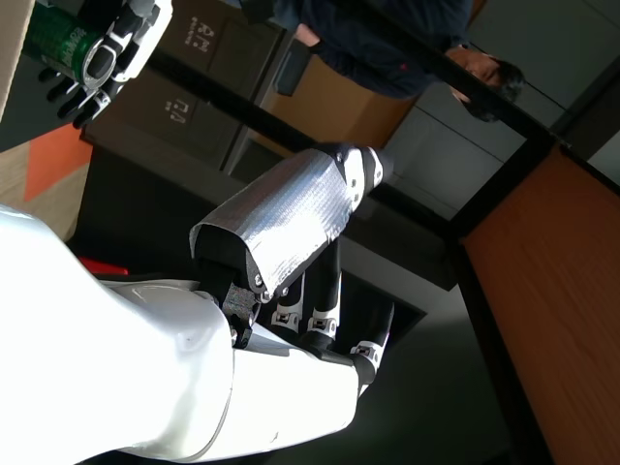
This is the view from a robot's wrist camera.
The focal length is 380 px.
As seen in the photo, which lies farther from the camera: pixel [88, 154] or pixel [562, 398]?
pixel [88, 154]
What depth would a depth sensor at the camera report for pixel [466, 119] in metres?
2.06
Tell me how far into the scene pixel [142, 126] sits, measured from the camera. Answer in metres.
2.08
Estimate the camera's range to pixel [431, 262]. Answer in metres.
2.59
Estimate, in the real 3D scene, the distance from pixel [431, 262] to pixel [466, 119]. Answer in metres.
0.97
At what distance from the camera does pixel [442, 312] appear in metres?
2.54
What depth does the camera see pixel [455, 123] at in metres?
2.08
